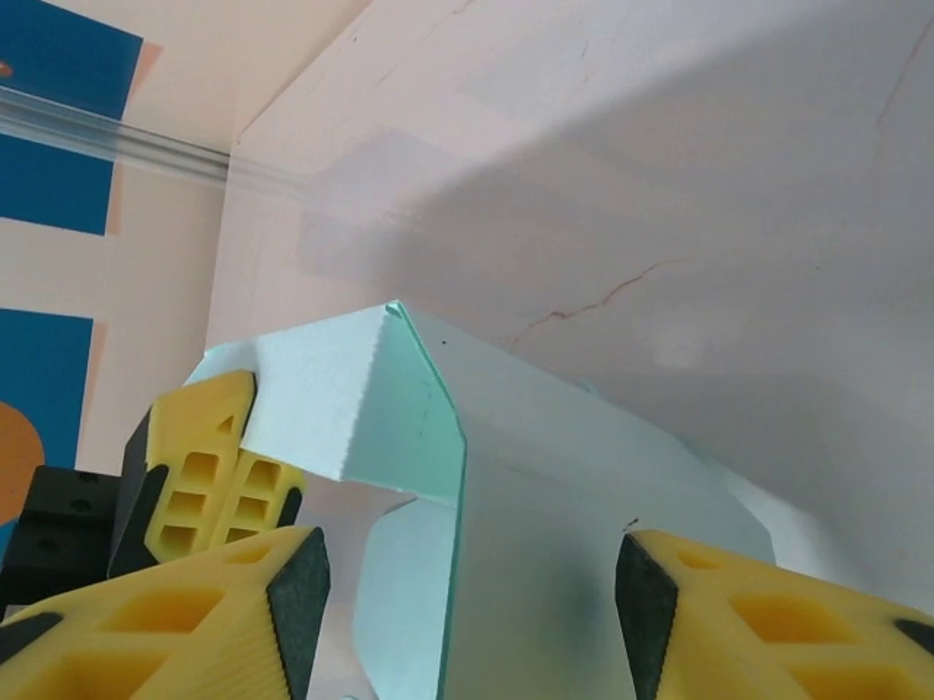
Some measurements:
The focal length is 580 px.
The paper box at (555, 454) lies ahead of the gripper tips, along the gripper axis, by 2.0cm.
The lateral offset of the paper box at (555, 454) from the gripper fingertips is 1.6cm right.
On the wrist cam picture, the paper box at (555, 454) is away from where the fingers aim, vertically, by 0.6cm up.
